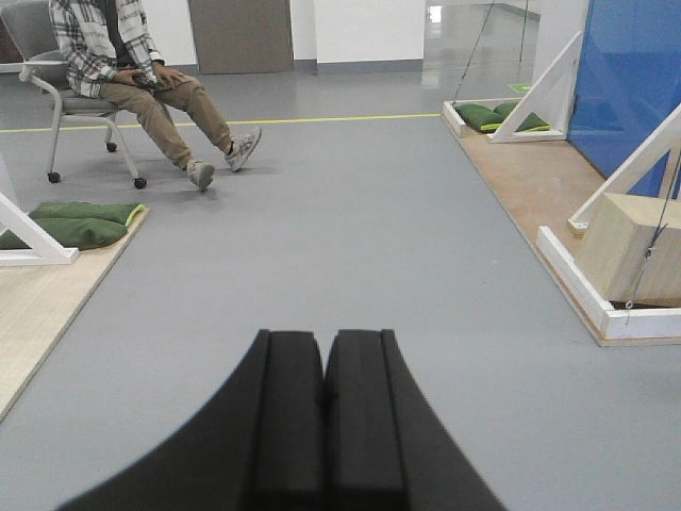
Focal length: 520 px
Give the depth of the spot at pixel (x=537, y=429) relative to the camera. Approximately 119 centimeters
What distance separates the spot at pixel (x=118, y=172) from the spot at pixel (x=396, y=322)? Approximately 188 centimeters
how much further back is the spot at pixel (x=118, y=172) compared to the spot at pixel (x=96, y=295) Approximately 102 centimeters
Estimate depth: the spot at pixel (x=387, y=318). Approximately 158 centimeters
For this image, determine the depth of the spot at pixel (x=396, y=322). Approximately 155 centimeters
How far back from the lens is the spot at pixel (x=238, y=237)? Approximately 210 centimeters
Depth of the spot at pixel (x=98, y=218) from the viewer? Approximately 212 centimeters
